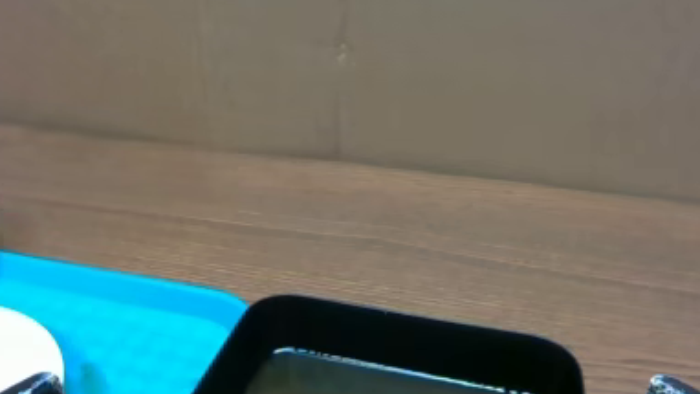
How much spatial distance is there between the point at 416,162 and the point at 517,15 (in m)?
0.177

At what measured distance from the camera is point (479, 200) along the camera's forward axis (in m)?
0.573

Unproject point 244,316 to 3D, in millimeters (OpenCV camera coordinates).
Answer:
(-60, 68, 339)

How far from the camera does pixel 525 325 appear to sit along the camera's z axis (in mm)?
405

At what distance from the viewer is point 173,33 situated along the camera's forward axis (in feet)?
2.041

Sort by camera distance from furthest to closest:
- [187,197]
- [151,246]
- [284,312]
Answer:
[187,197]
[151,246]
[284,312]

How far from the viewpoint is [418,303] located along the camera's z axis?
423 mm

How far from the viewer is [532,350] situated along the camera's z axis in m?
0.331

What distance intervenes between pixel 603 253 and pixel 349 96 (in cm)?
28.5

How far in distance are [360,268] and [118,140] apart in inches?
14.68

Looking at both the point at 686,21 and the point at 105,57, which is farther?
the point at 105,57

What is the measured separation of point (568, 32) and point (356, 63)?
0.660 ft

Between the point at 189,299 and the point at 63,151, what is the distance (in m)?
0.345

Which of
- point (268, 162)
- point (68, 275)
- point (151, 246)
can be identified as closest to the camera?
point (68, 275)

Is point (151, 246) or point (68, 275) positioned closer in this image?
point (68, 275)

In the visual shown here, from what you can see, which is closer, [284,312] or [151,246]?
[284,312]

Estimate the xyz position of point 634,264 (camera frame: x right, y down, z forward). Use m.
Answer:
(0.229, 0.054, 0.476)

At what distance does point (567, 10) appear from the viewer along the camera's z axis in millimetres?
525

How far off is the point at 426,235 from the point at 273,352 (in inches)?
7.55

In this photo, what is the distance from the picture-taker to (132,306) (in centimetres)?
40.8

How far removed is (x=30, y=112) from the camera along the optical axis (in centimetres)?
71.6

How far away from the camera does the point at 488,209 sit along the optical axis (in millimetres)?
554

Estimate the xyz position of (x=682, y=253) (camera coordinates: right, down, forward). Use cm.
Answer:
(27.7, 4.7, 49.3)
